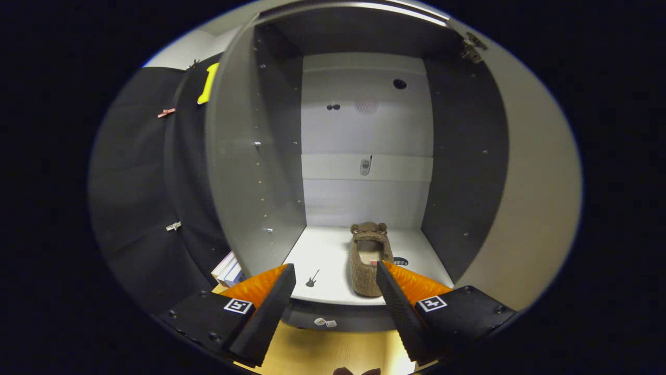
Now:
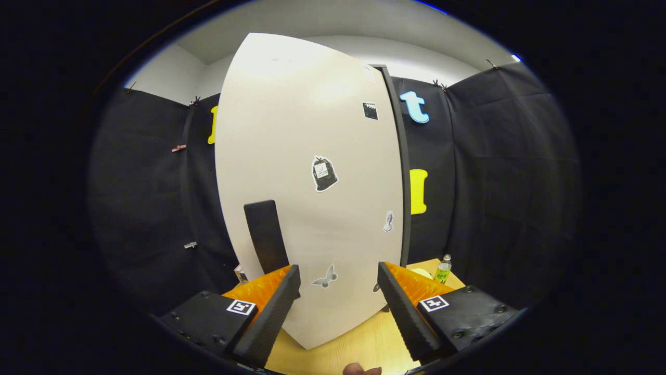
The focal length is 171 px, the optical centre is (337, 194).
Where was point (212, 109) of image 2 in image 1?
[208, 68]
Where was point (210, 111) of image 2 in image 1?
[206, 70]
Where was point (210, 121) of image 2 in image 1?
[204, 79]
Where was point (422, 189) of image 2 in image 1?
hidden
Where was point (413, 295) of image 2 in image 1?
on the gripper
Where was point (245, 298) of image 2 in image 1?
on the gripper
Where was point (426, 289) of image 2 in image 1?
on the gripper
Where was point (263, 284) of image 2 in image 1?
on the gripper
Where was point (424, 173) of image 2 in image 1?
hidden
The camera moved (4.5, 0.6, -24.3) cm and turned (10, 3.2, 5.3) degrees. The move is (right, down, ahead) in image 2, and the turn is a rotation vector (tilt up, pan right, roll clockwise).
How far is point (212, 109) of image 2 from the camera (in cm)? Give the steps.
In image 1: (208, 68)
Lens distortion: too large to triangulate
Estimated depth ≈ 72.7 cm
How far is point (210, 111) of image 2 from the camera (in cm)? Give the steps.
In image 1: (206, 70)
Lens distortion: too large to triangulate
Estimated depth ≈ 72.8 cm
